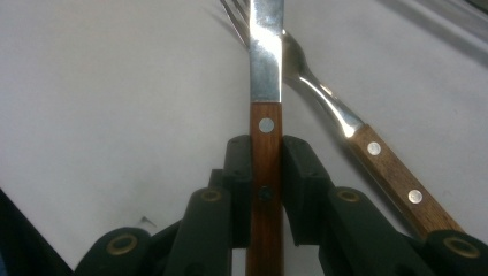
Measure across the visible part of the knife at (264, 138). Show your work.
True span ≈ 1.1 cm
Opposite edges: (251, 138), (281, 138)
Span in the image = 281 - 251 = 30 px
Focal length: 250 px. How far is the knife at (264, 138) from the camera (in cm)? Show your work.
Distance = focal length · true span / span in the image = 250 · 1.1 / 30 = 9.2 cm
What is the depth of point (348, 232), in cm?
5.4
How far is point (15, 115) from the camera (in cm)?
14.9
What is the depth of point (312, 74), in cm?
13.6
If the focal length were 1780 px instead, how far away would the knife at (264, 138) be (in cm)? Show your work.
Distance = focal length · true span / span in the image = 1780 · 1.1 / 30 = 65.3 cm
